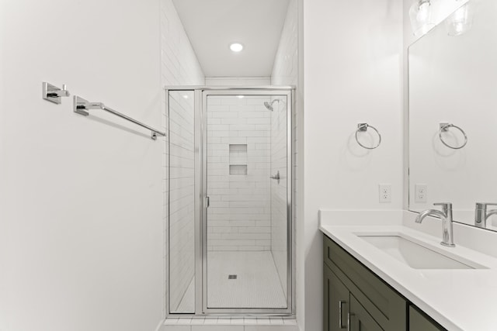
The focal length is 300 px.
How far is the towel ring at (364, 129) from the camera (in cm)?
189.6
